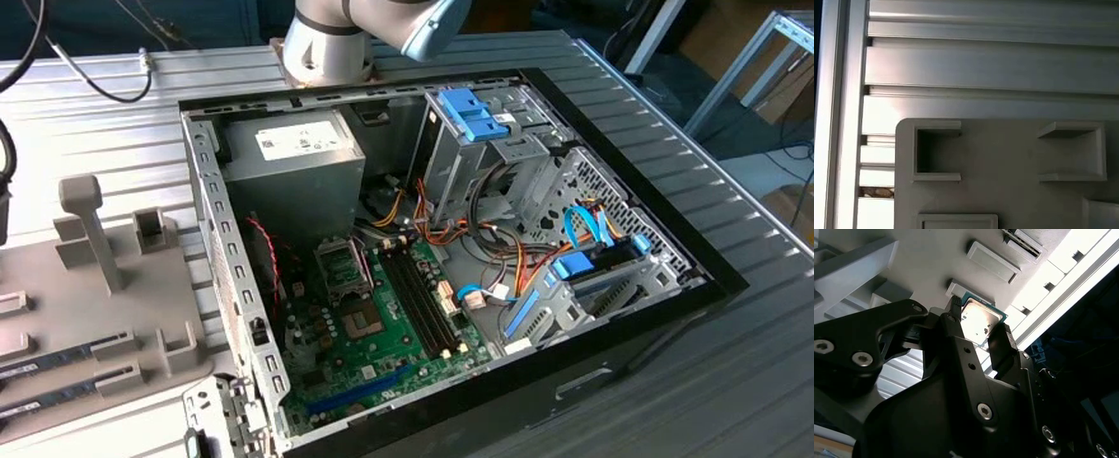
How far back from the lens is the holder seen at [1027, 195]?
24.0 cm

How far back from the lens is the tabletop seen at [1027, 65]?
26.8 cm

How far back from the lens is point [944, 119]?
24.9 cm

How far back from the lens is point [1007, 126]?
24.9 cm

